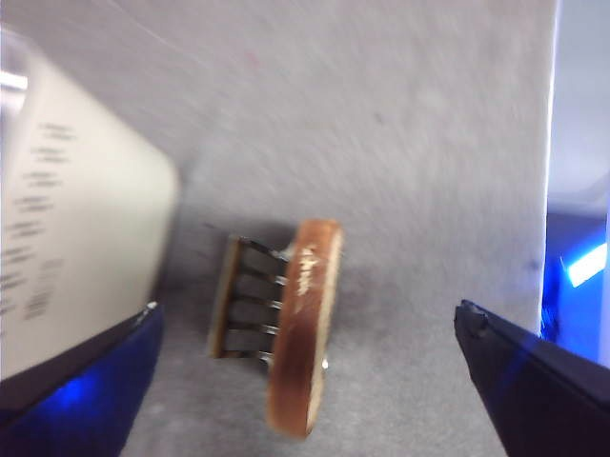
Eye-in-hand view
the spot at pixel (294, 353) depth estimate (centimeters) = 18.3
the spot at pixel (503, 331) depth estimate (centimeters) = 9.3
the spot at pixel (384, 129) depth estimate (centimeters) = 35.6
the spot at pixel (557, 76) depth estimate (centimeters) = 34.2
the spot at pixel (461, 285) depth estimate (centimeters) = 31.2
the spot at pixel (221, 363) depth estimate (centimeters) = 9.3
